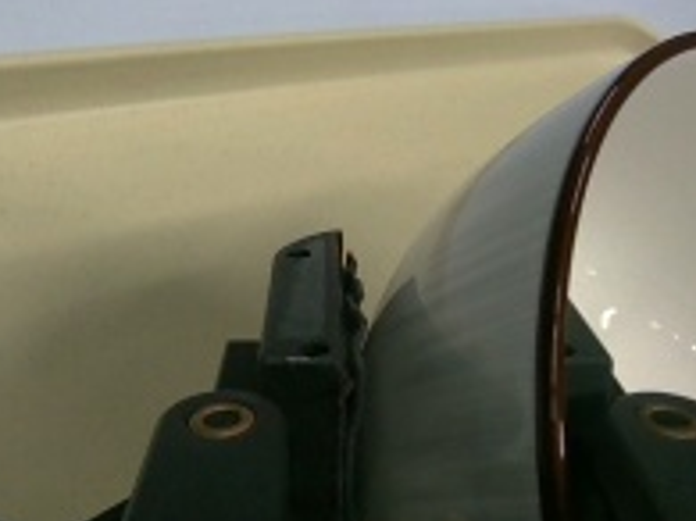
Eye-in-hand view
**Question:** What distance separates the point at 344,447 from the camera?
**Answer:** 84 mm

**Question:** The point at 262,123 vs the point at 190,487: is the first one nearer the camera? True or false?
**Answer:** False

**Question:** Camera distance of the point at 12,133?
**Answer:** 160 mm

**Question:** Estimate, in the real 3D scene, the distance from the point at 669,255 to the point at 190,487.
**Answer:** 142 mm

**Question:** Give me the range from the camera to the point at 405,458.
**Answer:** 86 mm

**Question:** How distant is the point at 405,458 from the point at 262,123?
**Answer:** 129 mm

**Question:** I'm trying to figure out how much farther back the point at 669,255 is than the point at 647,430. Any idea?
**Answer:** 104 mm

